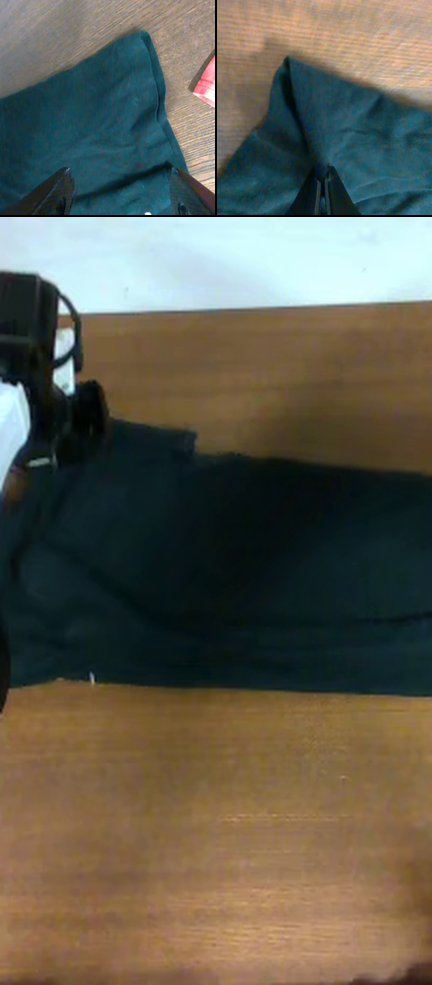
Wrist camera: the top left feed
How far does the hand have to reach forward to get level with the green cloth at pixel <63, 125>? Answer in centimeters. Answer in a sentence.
Moving straight along its axis, the tool tip reaches the level of the green cloth at pixel <63, 125> after 16.5 cm.
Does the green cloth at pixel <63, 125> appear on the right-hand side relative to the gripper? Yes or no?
No
